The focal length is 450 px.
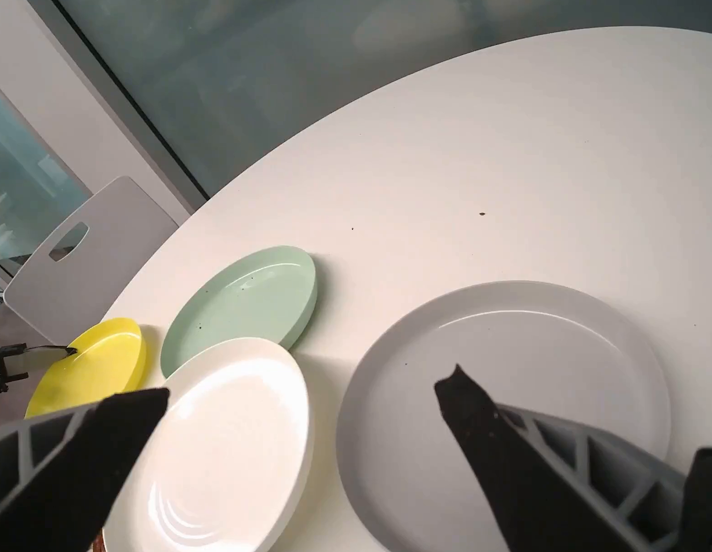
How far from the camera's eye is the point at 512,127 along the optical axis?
0.474 meters

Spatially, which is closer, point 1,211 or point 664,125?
point 664,125

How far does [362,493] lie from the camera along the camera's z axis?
9.93 inches

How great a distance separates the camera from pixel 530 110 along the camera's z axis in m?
0.482

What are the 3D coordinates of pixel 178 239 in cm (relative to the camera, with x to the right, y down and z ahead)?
(-28.7, -6.3, 69.4)

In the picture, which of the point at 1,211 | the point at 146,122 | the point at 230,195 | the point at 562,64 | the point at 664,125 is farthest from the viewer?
the point at 1,211

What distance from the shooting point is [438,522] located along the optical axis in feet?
0.758

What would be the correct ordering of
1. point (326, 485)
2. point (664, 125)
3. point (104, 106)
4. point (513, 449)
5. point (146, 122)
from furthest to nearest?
point (146, 122)
point (104, 106)
point (664, 125)
point (326, 485)
point (513, 449)

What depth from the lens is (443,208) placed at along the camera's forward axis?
42.8 centimetres

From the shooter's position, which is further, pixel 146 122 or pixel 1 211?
pixel 1 211

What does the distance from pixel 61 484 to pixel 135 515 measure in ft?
0.951

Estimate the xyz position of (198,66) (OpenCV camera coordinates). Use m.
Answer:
(-0.373, -0.513, 1.006)

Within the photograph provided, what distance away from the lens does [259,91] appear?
101.0cm

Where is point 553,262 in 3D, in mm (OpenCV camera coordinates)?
(143, -10, 325)

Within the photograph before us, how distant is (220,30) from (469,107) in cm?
65.8

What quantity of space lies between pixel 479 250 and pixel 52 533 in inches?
13.69

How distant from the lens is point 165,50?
1000 mm

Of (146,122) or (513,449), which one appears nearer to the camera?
(513,449)

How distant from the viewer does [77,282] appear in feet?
3.211

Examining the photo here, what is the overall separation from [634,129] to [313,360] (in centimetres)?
34.5

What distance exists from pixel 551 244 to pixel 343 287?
17.6 centimetres

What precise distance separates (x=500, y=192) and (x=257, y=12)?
2.400 feet

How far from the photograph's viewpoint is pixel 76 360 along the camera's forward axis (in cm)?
51.9
